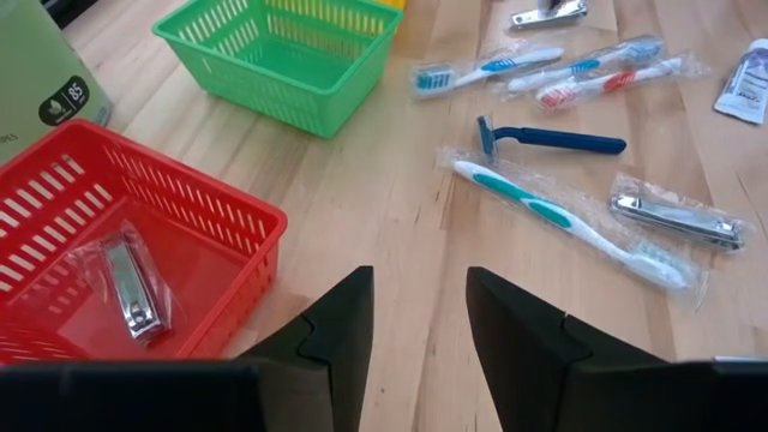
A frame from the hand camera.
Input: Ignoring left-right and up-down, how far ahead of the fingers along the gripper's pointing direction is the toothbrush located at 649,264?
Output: The fingertips would draw level with the toothbrush located at 649,264 after a forward move of 11.6 cm.
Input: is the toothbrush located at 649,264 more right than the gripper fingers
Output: Yes
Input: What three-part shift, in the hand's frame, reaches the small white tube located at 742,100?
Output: The arm brings its fingertips to the small white tube located at 742,100 by translating the gripper 29.5 cm to the right, 3.9 cm up and 25.2 cm forward.
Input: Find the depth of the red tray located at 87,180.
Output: The image puts the red tray located at 87,180 at a depth of 23.5 cm.
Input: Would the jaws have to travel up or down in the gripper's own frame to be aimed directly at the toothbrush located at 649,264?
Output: For pointing at the toothbrush located at 649,264, the required vertical shift in the gripper frame is down.
